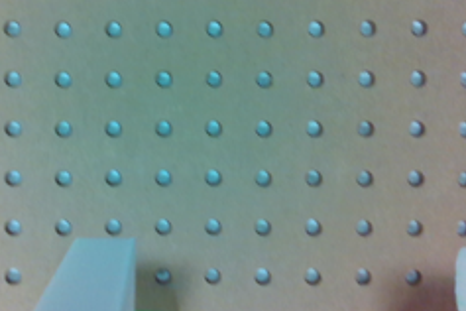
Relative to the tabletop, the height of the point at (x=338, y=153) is 0.0 centimetres.
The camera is 30.5 centimetres above the tabletop.
